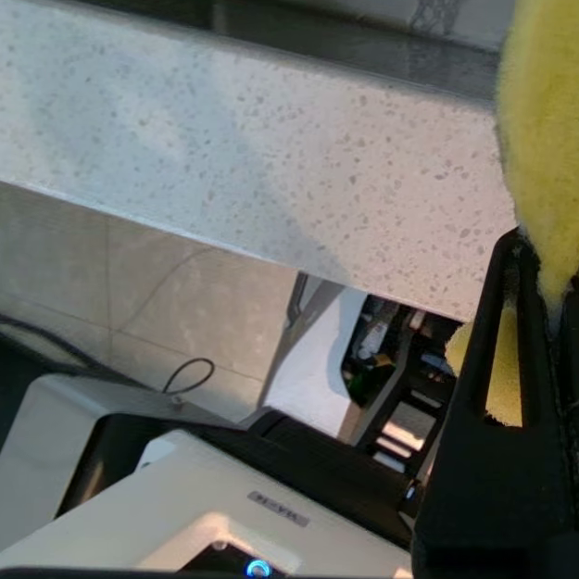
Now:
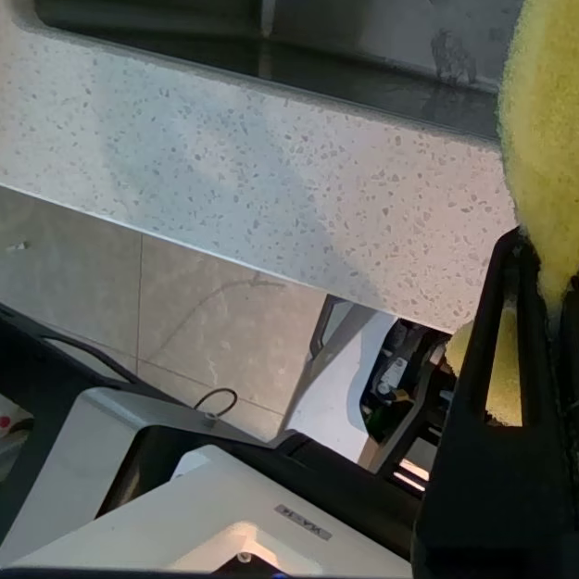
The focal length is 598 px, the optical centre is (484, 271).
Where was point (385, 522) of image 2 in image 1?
[368, 500]
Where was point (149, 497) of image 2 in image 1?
[115, 489]
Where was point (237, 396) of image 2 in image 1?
[215, 365]
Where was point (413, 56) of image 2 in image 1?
[382, 4]
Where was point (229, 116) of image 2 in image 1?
[173, 75]
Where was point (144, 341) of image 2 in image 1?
[116, 311]
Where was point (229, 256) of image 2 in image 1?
[184, 231]
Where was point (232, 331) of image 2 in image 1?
[207, 298]
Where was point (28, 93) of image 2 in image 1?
out of view
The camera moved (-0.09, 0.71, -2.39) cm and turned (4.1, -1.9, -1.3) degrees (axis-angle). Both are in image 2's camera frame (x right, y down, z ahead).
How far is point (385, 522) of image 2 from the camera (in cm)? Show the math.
Same point in image 1: (368, 500)
Lens distortion: small
Without the rotation = (368, 500) rotated by (-4.1, 1.9, 1.3) degrees = (379, 546)
Parallax in y = 546 − 522 = 24 px
Pixels from centre = 546 − 271 = 275 px
Depth = (focal length × move down − pixels from centre × move ahead) ÷ parallax = (598 × 0.71 − 275 × (-2.39)) ÷ 24 = (424.58 − (-657.25)) ÷ 24 = 1081.83 ÷ 24 = 45.1 cm
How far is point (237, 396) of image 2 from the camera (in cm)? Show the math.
Same point in image 1: (215, 365)
Lens distortion: small
Without the rotation = (215, 365) rotated by (-4.1, 1.9, 1.3) degrees = (233, 402)
Parallax in y = 402 − 396 = 6 px, too small to triangulate
Depth by eye ≈ 144.7 cm
